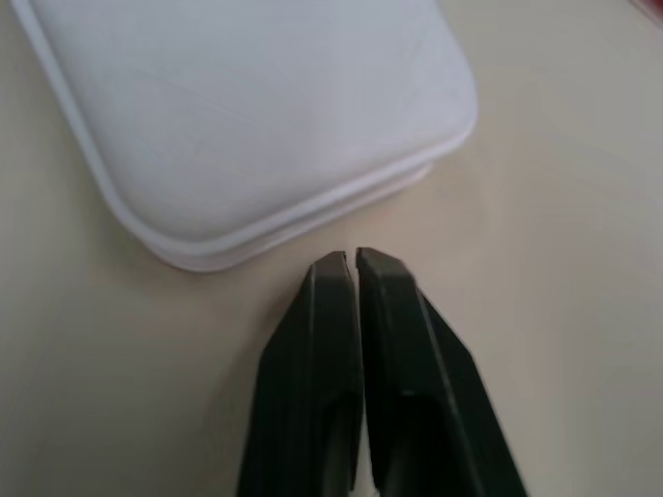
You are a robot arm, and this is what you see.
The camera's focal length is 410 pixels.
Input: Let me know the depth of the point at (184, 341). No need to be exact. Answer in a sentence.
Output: The point at (184, 341) has a depth from the camera of 9 centimeters.
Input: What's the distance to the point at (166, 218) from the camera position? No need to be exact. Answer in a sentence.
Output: Relative to the camera, the point at (166, 218) sits at a depth of 7 centimeters.
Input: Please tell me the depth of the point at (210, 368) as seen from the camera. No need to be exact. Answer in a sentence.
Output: Measured from the camera, the point at (210, 368) is 9 centimeters away.
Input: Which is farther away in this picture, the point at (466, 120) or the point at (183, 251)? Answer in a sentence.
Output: Of the point at (466, 120) and the point at (183, 251), the one sitting further away is the point at (466, 120).
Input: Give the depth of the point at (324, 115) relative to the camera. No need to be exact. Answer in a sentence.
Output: Along the camera's viewing axis, the point at (324, 115) is 9 centimeters out.
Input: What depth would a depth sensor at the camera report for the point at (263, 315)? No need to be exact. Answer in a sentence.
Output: The camera is separated from the point at (263, 315) by 9 centimeters.
